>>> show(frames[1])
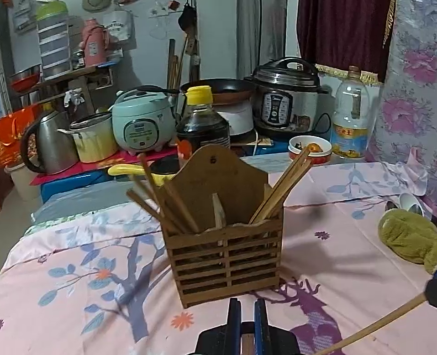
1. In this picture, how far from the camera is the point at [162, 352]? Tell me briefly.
The depth of the point at [162, 352] is 0.285 m.
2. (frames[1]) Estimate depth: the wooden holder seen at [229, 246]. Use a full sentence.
The range from the camera to the wooden holder seen at [229, 246] is 0.331 m.
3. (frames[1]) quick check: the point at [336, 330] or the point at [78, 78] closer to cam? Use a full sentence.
Between the point at [78, 78] and the point at [336, 330], the nearer to the camera turns out to be the point at [336, 330].
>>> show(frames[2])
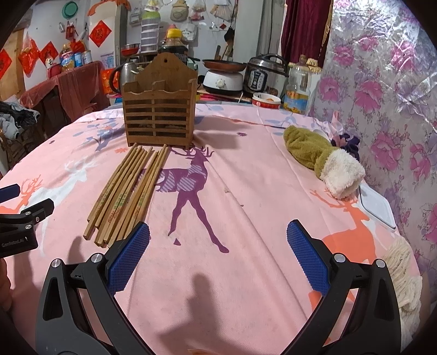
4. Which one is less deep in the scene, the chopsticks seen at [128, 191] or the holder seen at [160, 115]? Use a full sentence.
Measured from the camera, the closer of the chopsticks seen at [128, 191] and the holder seen at [160, 115] is the chopsticks.
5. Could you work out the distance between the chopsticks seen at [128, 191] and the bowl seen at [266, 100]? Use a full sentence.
The straight-line distance between the chopsticks seen at [128, 191] and the bowl seen at [266, 100] is 0.585 m.
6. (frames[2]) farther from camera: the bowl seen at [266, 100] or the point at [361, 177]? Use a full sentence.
Of the pair the bowl seen at [266, 100] and the point at [361, 177], the one farther out is the bowl seen at [266, 100].
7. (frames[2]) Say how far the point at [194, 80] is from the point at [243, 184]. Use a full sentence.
The estimated distance from the point at [243, 184] to the point at [194, 80] is 0.209 m.
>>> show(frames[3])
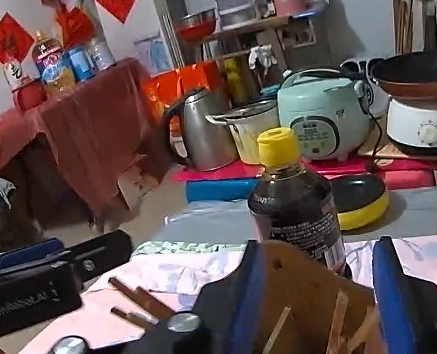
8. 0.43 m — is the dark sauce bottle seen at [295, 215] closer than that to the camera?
yes
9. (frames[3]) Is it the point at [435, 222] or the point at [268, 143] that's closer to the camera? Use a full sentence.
Of the point at [435, 222] and the point at [268, 143], the lower depth value goes to the point at [268, 143].
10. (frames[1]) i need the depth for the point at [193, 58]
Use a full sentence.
The distance between the lens and the point at [193, 58] is 2.166 m.
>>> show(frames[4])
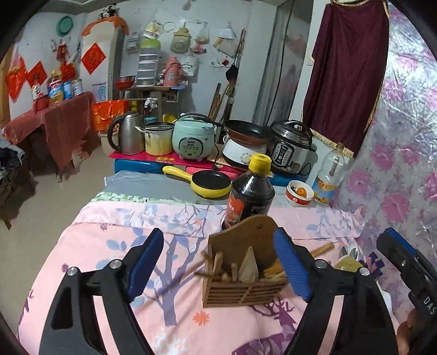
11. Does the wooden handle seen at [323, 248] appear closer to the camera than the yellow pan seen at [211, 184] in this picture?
yes
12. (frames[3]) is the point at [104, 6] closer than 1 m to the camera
no
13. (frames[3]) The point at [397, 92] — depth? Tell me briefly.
The point at [397, 92] sits 0.709 m from the camera.
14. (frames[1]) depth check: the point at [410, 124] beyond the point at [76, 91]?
no
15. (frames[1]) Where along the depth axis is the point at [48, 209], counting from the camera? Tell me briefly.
The point at [48, 209] sits 0.708 m from the camera.
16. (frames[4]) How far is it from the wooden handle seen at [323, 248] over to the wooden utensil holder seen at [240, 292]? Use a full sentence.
The Euclidean distance from the wooden handle seen at [323, 248] to the wooden utensil holder seen at [240, 292] measures 0.151 m.
